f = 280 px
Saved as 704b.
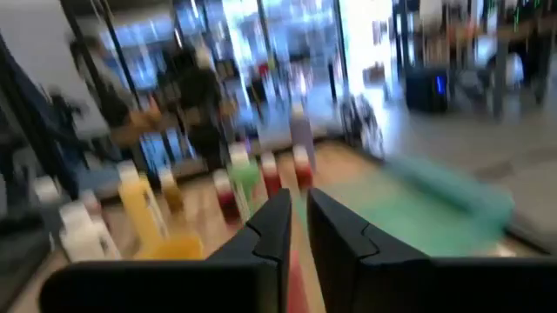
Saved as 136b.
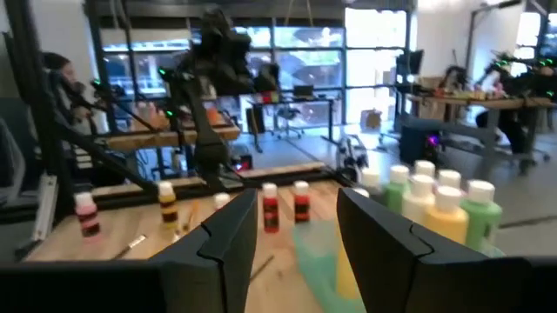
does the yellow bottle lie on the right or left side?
right
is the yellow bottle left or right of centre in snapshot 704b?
left
